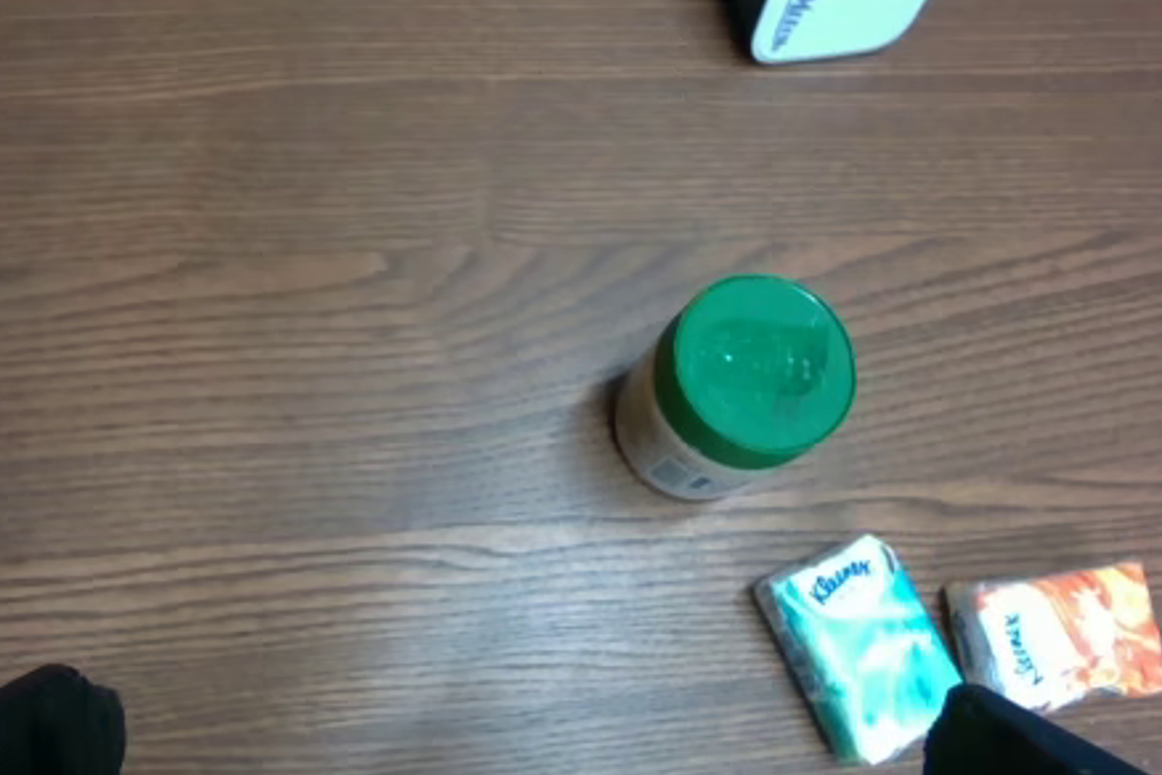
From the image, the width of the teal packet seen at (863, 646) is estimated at 5.5 cm.
